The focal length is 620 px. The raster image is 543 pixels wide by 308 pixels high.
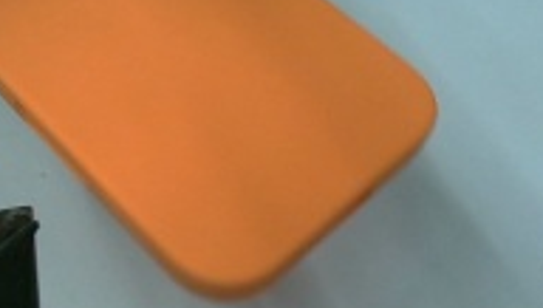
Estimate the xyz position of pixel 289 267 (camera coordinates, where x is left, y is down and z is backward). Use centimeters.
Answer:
(-0.3, 2.2, -11.6)

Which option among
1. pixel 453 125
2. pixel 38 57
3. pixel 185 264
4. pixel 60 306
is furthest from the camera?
pixel 453 125

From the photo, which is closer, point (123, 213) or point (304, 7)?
point (123, 213)

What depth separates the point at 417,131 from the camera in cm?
13.5

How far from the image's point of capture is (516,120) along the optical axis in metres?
0.228

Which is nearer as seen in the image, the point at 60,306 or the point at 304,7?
the point at 304,7

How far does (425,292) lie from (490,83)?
8.9cm

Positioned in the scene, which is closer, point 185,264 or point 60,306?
point 185,264

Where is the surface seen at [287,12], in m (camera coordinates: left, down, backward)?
(-0.003, -0.034, -0.150)

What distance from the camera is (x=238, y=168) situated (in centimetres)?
12.5

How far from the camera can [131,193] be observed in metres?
0.118

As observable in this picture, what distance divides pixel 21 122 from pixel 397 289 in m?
0.149

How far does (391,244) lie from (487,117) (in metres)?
0.064

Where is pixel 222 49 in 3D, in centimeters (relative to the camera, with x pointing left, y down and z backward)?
(1.2, -2.4, -14.2)

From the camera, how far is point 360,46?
0.146 metres

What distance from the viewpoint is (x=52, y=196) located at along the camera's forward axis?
0.210 meters

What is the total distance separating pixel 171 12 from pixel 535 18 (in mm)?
170

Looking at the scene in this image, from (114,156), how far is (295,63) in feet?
0.152

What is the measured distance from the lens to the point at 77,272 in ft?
0.641

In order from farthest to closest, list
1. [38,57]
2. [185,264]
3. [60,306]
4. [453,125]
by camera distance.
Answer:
[453,125], [60,306], [38,57], [185,264]

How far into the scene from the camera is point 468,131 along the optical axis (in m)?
0.226

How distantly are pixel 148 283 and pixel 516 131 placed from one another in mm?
140

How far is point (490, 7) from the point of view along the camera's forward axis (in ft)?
0.849
